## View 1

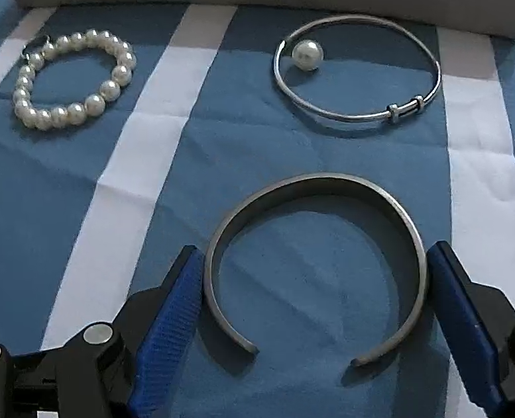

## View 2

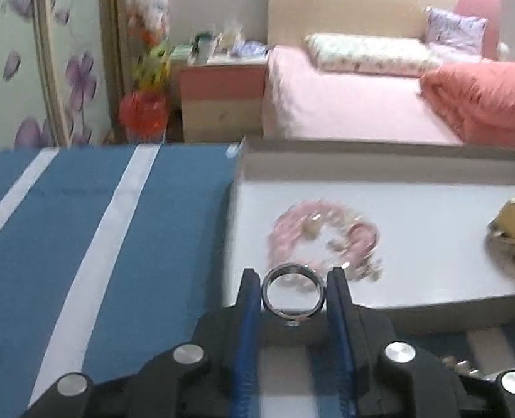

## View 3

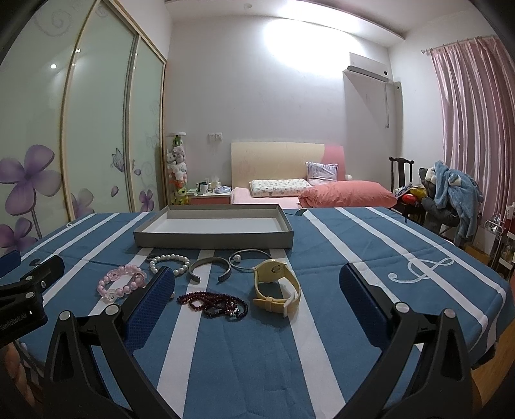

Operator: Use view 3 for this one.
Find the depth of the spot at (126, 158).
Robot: About 1.413 m.
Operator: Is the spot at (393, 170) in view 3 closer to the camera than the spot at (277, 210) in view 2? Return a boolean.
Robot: False
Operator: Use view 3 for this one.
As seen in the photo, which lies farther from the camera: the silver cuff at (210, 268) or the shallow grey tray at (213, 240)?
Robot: The shallow grey tray.
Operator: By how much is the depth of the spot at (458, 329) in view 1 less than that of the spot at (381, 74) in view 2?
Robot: 1.606 m.
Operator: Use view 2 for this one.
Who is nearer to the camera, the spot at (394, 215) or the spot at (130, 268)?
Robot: The spot at (130, 268).
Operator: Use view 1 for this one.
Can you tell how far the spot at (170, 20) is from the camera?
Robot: About 0.196 m.
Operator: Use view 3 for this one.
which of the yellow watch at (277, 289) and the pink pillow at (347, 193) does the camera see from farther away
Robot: The pink pillow.
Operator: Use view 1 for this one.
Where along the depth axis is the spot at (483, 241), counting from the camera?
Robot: About 0.120 m.
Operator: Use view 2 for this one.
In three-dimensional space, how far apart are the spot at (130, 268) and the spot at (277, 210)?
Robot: About 0.128 m.
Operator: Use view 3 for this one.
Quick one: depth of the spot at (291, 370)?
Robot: About 0.133 m.
